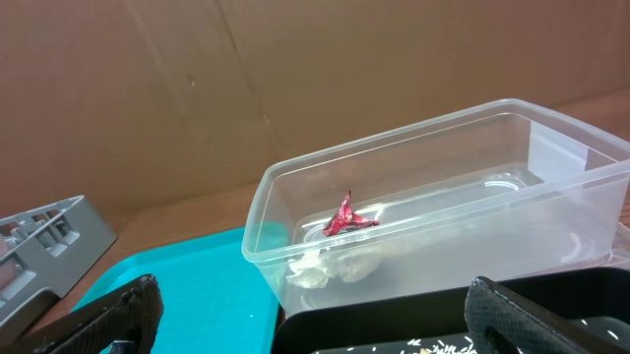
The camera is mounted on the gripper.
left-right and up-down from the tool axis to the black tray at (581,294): 20.0 centimeters right, 10.8 centimeters down.
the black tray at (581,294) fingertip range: 25.2 centimeters.
